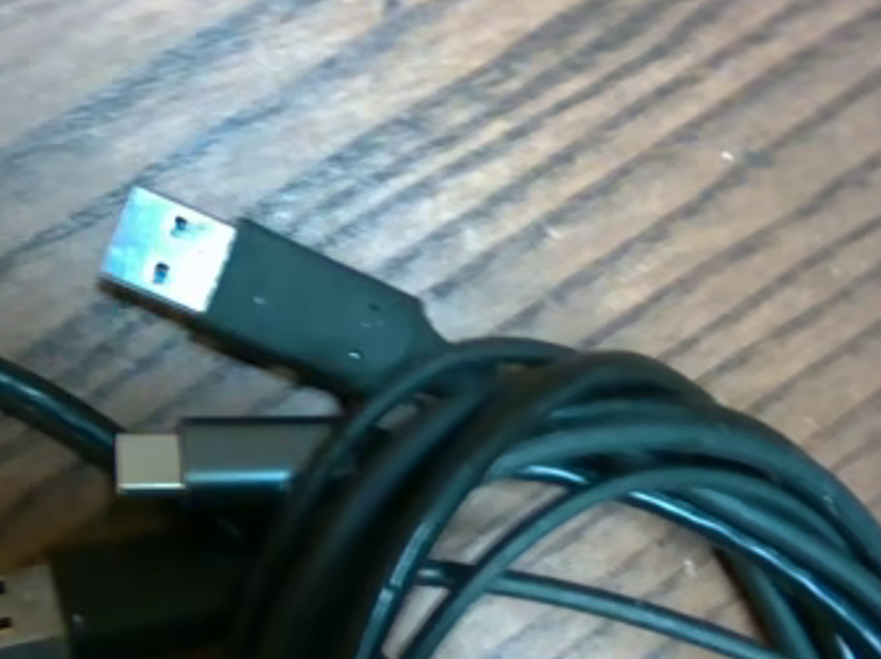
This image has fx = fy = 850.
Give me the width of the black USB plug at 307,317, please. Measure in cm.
1.5 centimetres
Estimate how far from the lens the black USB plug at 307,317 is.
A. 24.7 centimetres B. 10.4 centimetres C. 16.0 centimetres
B. 10.4 centimetres
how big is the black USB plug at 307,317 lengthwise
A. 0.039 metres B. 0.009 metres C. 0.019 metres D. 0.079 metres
A. 0.039 metres
